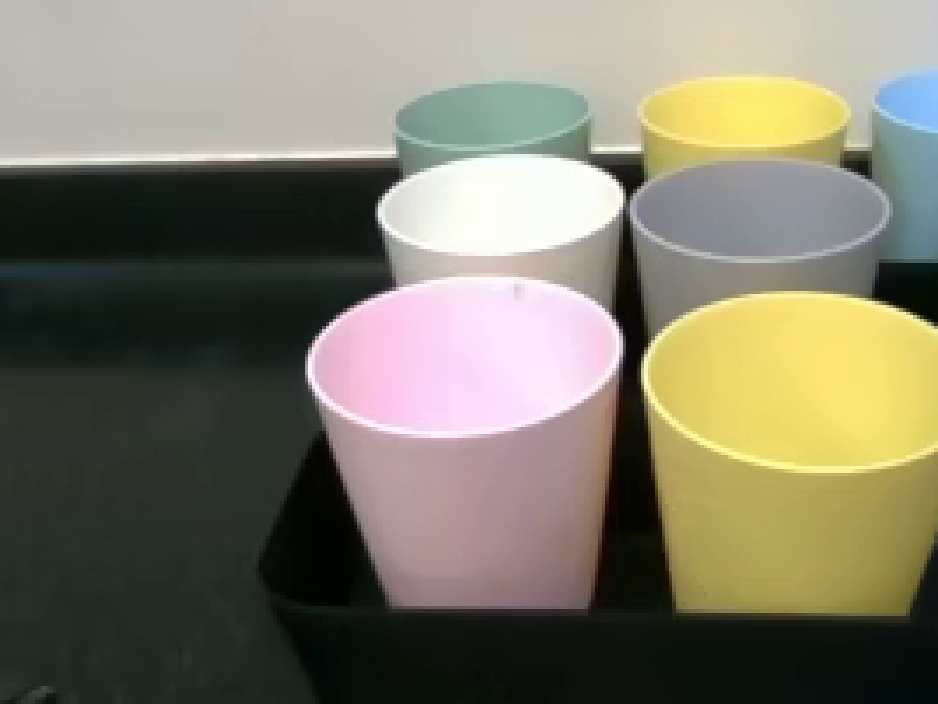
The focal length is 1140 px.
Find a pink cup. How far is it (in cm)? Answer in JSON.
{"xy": [467, 446], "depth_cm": 24.8}
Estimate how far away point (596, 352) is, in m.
0.28
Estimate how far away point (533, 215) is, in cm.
37.5
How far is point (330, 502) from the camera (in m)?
0.33
